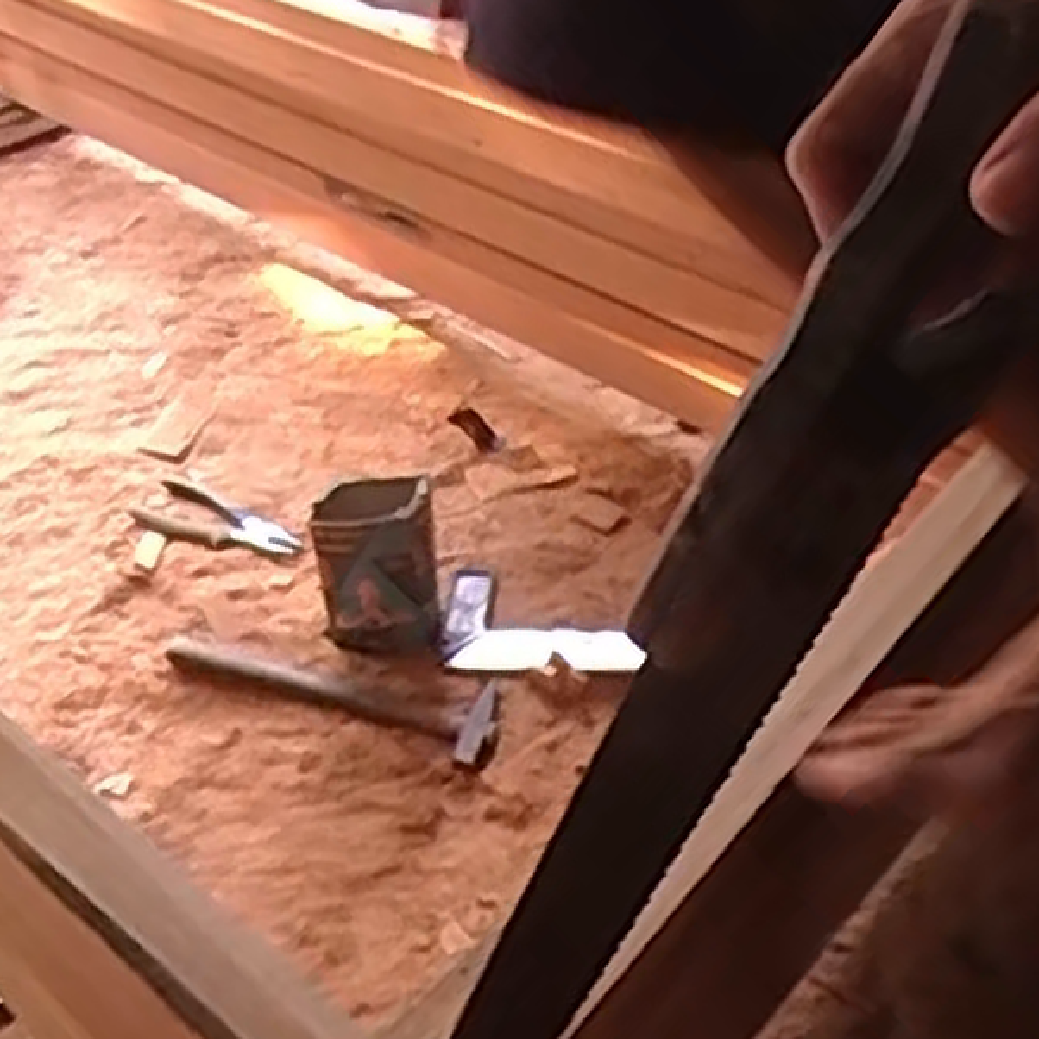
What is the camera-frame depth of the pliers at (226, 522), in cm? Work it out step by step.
Edges: (134, 507), (284, 559)
Actual span across the view ≈ 16.2 cm
Span in pixels = sqrt((284 - 134)^2 + (559 - 507)^2) = 159 px
Focal length ≈ 1370 px
Distance from the camera = focal length * actual span / span in pixels = 1370 * 16.2 / 159 = 139.6 cm
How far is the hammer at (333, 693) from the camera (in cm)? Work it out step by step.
Edges: (166, 658), (499, 711)
Actual span across the view ≈ 30.3 cm
Span in pixels = sqrt((499 - 166)^2 + (711 - 658)^2) = 337 px
Distance from the camera = focal length * actual span / span in pixels = 1370 * 30.3 / 337 = 123.2 cm
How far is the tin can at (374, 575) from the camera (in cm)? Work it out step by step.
Edges: (374, 478), (374, 654)
Actual span across the view ≈ 15.8 cm
Span in pixels = 654 - 478 = 176 px
Distance from the camera = focal length * actual span / span in pixels = 1370 * 15.8 / 176 = 123.0 cm
